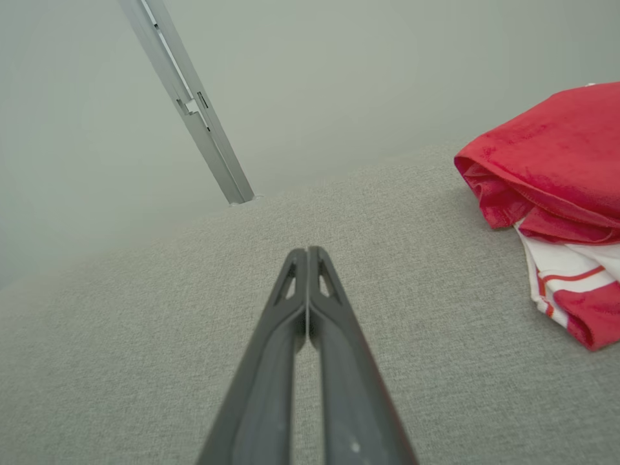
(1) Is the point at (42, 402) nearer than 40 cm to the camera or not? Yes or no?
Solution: yes
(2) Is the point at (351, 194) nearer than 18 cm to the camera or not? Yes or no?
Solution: no
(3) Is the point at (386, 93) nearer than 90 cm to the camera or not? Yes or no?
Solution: yes
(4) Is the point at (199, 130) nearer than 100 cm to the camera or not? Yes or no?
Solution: yes
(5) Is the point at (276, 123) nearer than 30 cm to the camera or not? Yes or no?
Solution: no
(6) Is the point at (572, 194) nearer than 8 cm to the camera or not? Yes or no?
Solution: no
